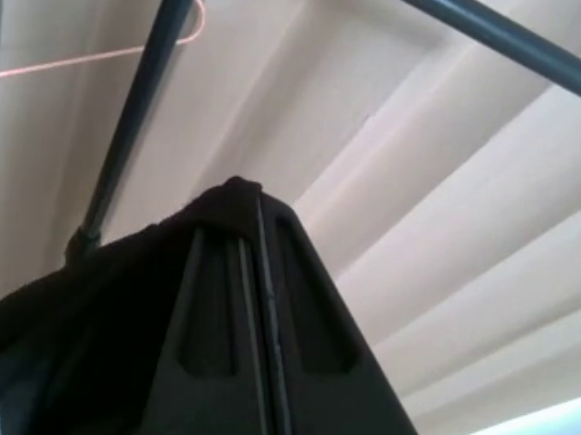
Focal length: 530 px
<question>Now find how far the spot at (x=437, y=244) is from the spot at (x=167, y=167). In m, please.</question>
<answer>0.406</answer>
<question>how far away is the spot at (x=167, y=167) from the camera in this shot
In m, please.</question>
<answer>0.758</answer>
<question>What depth does the camera see the spot at (x=9, y=13) at? In m, please.</question>
<answer>0.548</answer>
<question>Give the 3D distance separating the spot at (x=346, y=219) and the spot at (x=418, y=61). In m, please.</question>
<answer>0.277</answer>
